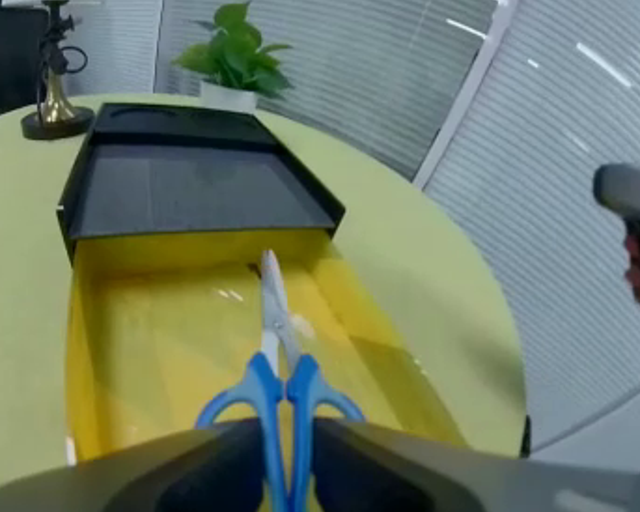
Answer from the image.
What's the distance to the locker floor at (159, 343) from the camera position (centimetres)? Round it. Not in frame.
Where in the image can you see an open yellow box? (131, 363)
